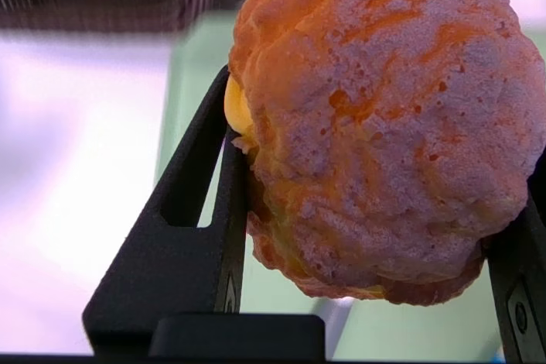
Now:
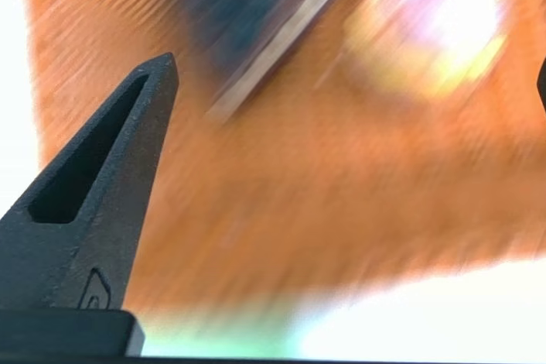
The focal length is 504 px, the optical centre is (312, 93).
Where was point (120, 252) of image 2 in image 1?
on the gripper
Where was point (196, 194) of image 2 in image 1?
out of view
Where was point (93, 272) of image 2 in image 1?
on the gripper
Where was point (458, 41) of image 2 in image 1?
out of view
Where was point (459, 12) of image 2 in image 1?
out of view
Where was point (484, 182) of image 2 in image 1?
out of view
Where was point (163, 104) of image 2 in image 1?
on the gripper
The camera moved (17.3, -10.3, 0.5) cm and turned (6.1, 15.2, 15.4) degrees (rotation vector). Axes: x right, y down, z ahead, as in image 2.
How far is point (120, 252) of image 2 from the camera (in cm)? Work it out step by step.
Same point in image 1: it moves with the camera, so can't triangulate
Estimated depth ≈ 8.3 cm
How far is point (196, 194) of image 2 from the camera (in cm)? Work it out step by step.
Same point in image 1: out of view, so can't triangulate
Estimated depth ≈ 28.0 cm
